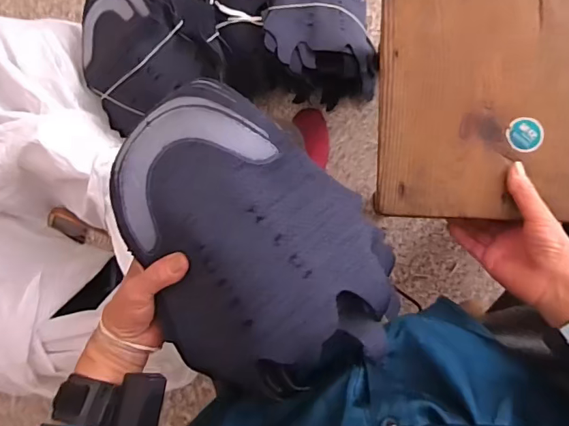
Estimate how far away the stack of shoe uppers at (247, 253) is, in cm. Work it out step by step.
Opposite edges: (187, 85), (315, 381)
Physical span ≈ 28.4 cm
Span in the image = √((315 − 187)² + (381 − 85)²) = 322 px
Focal length ≈ 450 px
Depth = focal length × physical span ÷ span in the image = 450 × 28.4 ÷ 322 = 39.7 cm
